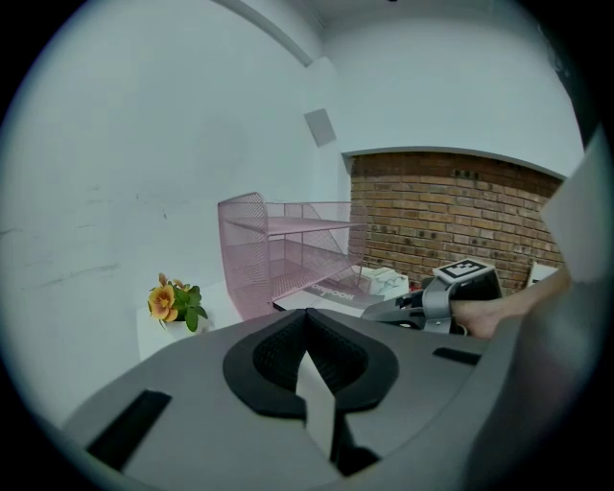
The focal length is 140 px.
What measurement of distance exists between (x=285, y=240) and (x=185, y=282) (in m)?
0.377

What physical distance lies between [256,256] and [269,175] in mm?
546

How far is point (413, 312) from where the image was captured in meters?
0.142

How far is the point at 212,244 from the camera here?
1.481ft

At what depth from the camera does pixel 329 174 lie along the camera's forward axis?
0.861m

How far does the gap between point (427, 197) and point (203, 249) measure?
1.178 meters

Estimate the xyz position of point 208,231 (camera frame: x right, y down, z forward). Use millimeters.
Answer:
(-327, -35, 437)

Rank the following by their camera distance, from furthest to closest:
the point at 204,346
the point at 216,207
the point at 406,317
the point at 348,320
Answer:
the point at 216,207 → the point at 406,317 → the point at 348,320 → the point at 204,346

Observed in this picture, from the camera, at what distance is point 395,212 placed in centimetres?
84.9

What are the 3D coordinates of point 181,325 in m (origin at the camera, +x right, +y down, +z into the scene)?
(-0.225, 0.154, 0.193)

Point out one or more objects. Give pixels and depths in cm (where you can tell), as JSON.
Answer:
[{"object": "flowers", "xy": [174, 301]}, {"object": "organizer", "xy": [250, 259], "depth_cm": 19.4}]

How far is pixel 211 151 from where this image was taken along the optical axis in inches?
15.35

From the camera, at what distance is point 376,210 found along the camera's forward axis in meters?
0.922

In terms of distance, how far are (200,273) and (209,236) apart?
0.435ft

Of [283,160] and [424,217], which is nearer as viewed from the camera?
[283,160]

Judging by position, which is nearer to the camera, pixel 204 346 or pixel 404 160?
pixel 204 346

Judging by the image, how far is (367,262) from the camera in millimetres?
1006

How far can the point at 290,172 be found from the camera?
709 mm
